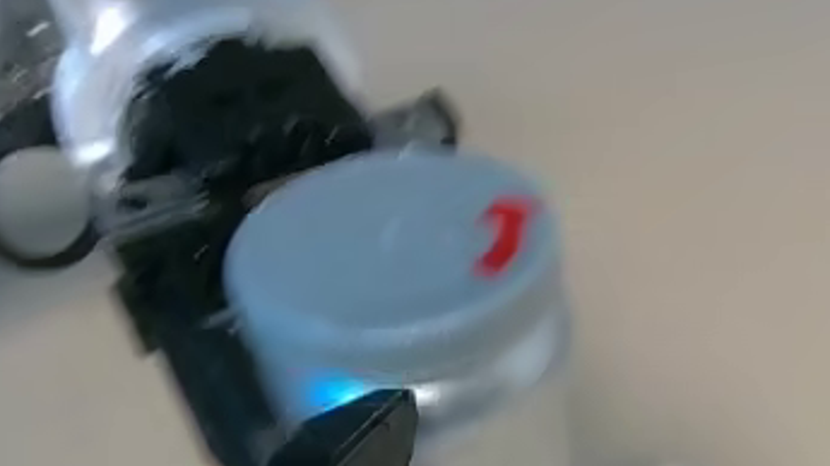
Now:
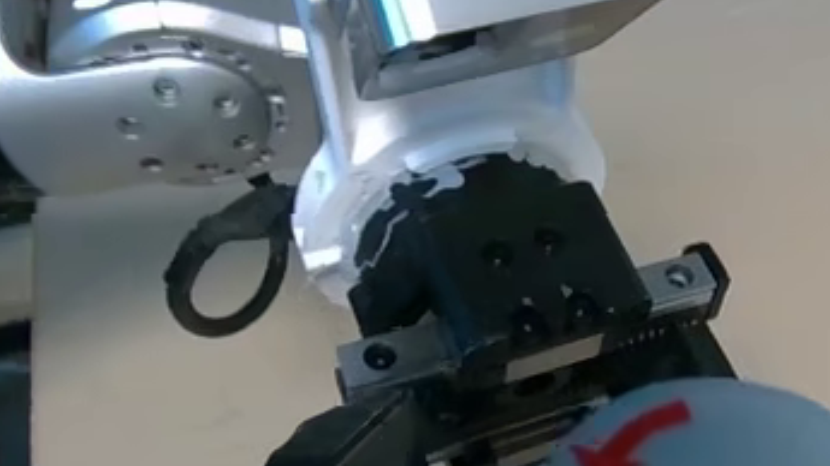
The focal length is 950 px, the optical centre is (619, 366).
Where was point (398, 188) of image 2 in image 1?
[144, 73]
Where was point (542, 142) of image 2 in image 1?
[276, 27]
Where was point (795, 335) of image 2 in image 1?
[626, 253]
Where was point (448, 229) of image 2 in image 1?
[188, 96]
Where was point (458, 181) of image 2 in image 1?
[195, 59]
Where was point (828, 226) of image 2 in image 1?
[652, 156]
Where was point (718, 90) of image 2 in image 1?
[539, 51]
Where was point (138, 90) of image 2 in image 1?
out of view
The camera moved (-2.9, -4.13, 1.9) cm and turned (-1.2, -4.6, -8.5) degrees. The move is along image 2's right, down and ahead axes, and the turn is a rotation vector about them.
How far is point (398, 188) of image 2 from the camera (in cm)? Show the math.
Match in image 1: (144, 73)
Lens distortion: small
With the camera's turn undone = (144, 73) rotated by (1.2, 4.6, 8.5) degrees = (280, 2)
Parallax in y = 2 - 188 = -186 px
Pixels from centre = 2 - 366 = -364 px
Depth = (focal length * move down - pixels from centre * move ahead) / parallax = (950 * (-4.13) - (-364) * 1.9) / (-186) = (-3923.5 - (-691.6)) / (-186) = -3231.9 / (-186) = 17.4 cm
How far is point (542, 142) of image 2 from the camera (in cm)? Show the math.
Match in image 1: (276, 27)
Lens distortion: small
With the camera's turn undone = (276, 27) rotated by (1.2, 4.6, 8.5) degrees = (411, -28)
Parallax in y = -28 - 142 = -170 px
Pixels from centre = -28 - 366 = -394 px
Depth = (focal length * move down - pixels from centre * move ahead) / parallax = (950 * (-4.13) - (-394) * 1.9) / (-170) = (-3923.5 - (-748.6)) / (-170) = -3174.9 / (-170) = 18.7 cm
